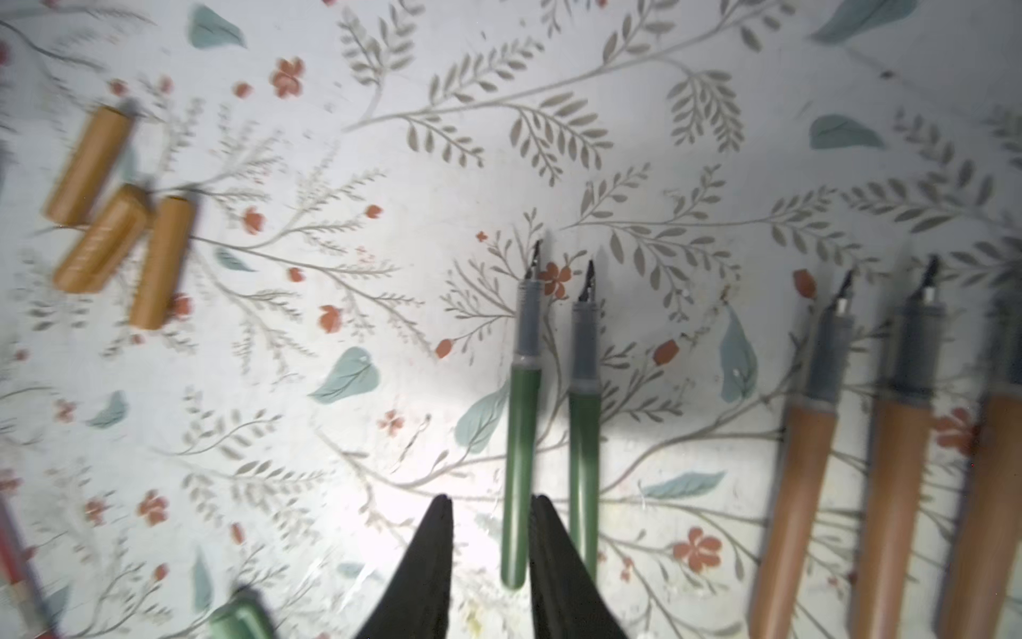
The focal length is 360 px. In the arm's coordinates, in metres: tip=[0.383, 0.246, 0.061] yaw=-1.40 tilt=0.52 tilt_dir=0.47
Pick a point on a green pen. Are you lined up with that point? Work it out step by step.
Green pen: at (523, 402)
Spot straight below the gripper: (515, 462)
Offset right in the image: about 0.003 m
Offset up in the image: about 0.021 m
Image right, in the arm's axes = (cos(yaw), sin(yaw)) = (cos(-1.40), sin(-1.40)) = (0.170, -0.985)
Image up, in the arm's axes = (-sin(yaw), cos(yaw)) = (0.985, 0.170)
Move = offset right * image right + offset up * image up = 0.003 * (0.170, -0.985) + 0.021 * (0.985, 0.170) = (0.021, 0.001) m
Goal = tip + move = (0.383, 0.246) + (0.021, 0.001) = (0.404, 0.247) m
Length of the move = sqrt(0.021^2 + 0.001^2) = 0.021 m
Lined up (within 0.02 m)? 0.021 >= 0.02, so no
